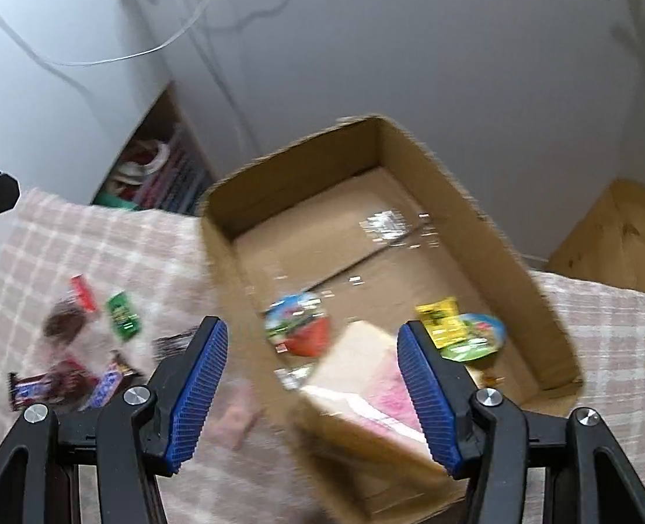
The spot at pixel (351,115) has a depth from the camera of 63.5 centimeters.
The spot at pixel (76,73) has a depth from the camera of 40.7 centimeters.
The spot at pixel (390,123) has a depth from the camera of 26.0 centimeters.
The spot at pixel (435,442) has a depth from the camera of 7.7 centimeters.
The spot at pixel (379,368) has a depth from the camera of 19.7 centimeters.
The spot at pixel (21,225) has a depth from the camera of 34.8 centimeters.
